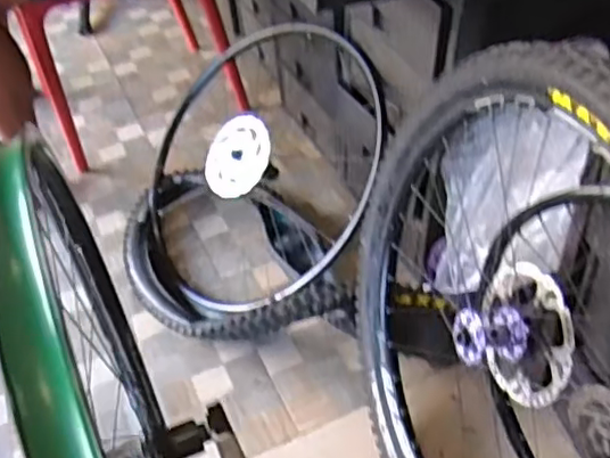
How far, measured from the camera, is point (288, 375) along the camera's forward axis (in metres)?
1.277

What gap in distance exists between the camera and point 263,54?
1.969m

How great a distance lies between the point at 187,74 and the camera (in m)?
2.057

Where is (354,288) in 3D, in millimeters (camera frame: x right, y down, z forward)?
(86, 105, 1232)

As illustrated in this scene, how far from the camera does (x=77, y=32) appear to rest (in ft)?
7.581

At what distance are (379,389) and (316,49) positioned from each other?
2.391ft

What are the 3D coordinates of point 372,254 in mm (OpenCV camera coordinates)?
(110, 42, 1154)

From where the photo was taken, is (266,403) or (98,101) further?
(98,101)

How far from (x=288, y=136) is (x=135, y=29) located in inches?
32.55

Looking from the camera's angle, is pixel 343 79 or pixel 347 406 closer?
pixel 347 406

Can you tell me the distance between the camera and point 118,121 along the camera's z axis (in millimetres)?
1916

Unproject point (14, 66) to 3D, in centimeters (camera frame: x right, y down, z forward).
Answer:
(-64.5, -36.0, 152.1)

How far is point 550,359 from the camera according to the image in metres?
0.859

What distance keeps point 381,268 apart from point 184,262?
517mm

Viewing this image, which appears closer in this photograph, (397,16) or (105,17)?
(397,16)

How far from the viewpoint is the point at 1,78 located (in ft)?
4.896

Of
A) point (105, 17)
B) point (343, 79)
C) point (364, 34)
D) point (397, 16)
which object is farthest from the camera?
point (105, 17)

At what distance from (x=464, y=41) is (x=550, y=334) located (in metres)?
0.443

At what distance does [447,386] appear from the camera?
1.180 meters

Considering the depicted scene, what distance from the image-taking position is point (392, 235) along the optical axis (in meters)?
1.139

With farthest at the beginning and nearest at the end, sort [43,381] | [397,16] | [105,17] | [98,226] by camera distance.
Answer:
[105,17] → [98,226] → [397,16] → [43,381]

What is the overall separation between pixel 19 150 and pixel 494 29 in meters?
0.811

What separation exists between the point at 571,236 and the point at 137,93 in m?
1.418
